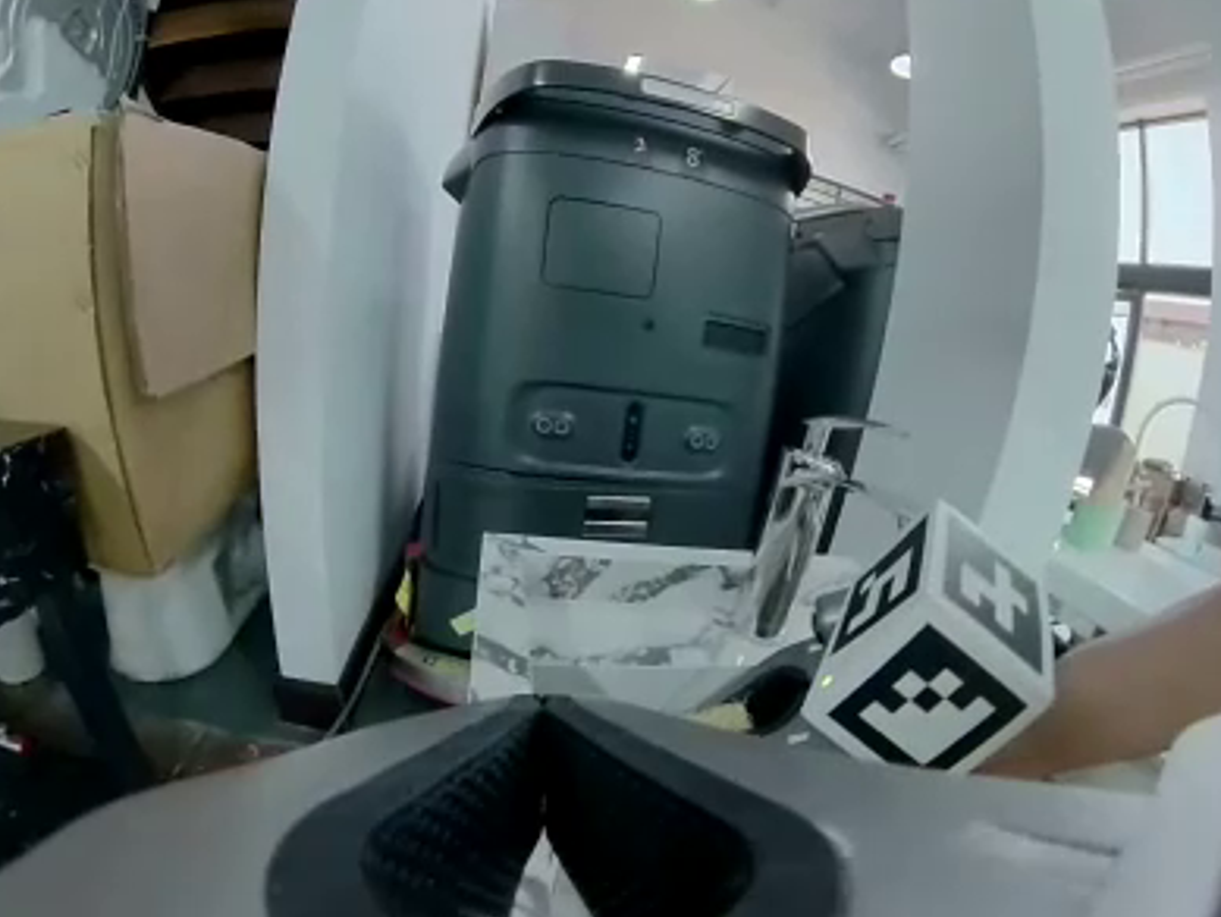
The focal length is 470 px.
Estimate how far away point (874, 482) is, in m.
0.616
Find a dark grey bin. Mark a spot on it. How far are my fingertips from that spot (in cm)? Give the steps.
Where the fingertips would meet: pixel (582, 691), depth: about 11.0 cm
Dark grey bin: pixel (623, 337), depth: about 64.8 cm
Ahead = object depth - fingertip depth = 64.8 - 11.0 = 53.8 cm
Right of the fingertips: about 9.6 cm
Down from the fingertips: about -24.6 cm
Straight-line distance = sqrt(ahead^2 + right^2 + down^2) = sqrt(53.8^2 + 9.6^2 + (-24.6)^2) = 59.9 cm
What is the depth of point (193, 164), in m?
0.349
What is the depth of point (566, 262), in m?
0.614
